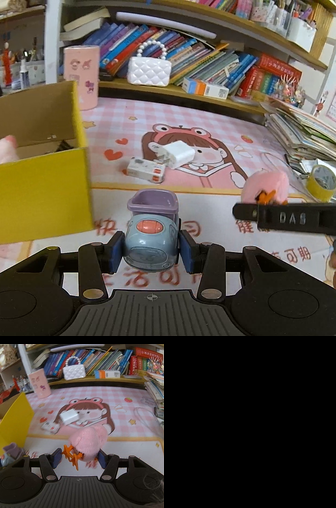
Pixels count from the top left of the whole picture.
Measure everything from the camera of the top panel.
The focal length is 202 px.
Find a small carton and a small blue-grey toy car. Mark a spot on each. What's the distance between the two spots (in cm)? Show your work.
Small carton: at (145, 170), depth ≈ 30.3 cm
Small blue-grey toy car: at (151, 240), depth ≈ 11.8 cm
Offset in the image plane ≈ 5.6 cm
Depth offset = 30.3 - 11.8 = 18.5 cm
Total distance = √(offset in the image plane² + depth offset²) = √(5.6² + 18.5²) = 19.3 cm
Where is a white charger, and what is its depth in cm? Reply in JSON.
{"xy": [179, 154], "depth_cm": 32.9}
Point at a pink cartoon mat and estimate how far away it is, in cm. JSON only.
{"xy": [206, 127], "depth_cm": 49.0}
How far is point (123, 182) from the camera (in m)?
0.297
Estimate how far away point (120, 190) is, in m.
0.286
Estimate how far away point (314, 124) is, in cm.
41.4
